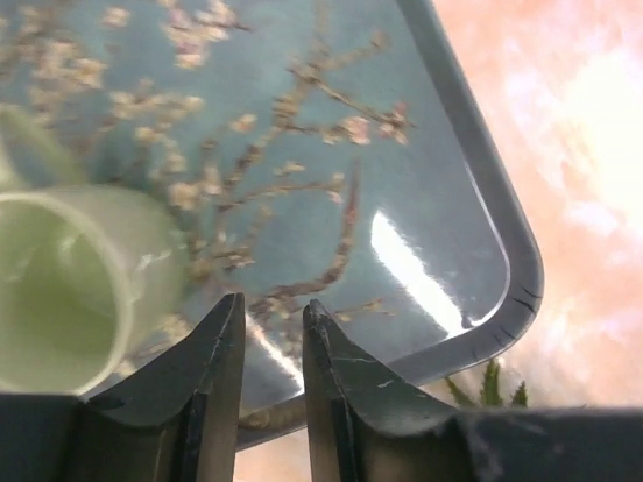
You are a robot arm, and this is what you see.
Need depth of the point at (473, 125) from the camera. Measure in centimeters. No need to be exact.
25 cm or so.
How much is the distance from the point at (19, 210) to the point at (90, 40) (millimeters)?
approx 109 mm
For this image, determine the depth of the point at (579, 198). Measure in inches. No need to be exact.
Roughly 10 in from the viewpoint.
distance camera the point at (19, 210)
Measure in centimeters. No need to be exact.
I'd estimate 20 cm.
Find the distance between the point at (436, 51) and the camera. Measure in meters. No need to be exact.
Around 0.25 m.
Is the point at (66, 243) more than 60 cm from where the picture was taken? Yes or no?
No
